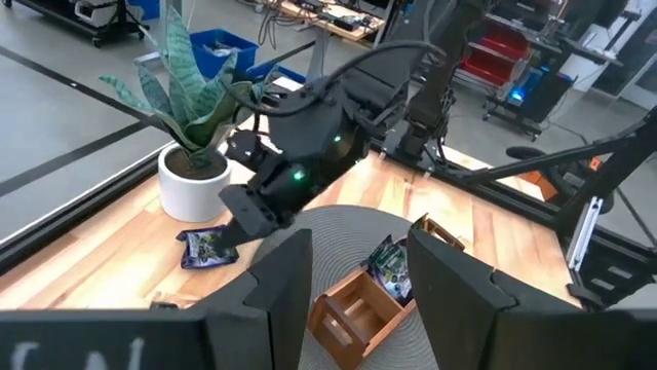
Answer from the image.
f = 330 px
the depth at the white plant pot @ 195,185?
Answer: I'd say 0.42 m.
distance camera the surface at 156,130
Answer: 2.04 m.
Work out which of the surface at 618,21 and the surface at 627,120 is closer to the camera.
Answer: The surface at 618,21 sits closer.
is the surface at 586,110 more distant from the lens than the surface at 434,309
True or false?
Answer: true
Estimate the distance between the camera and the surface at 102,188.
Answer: About 0.44 m from the camera.
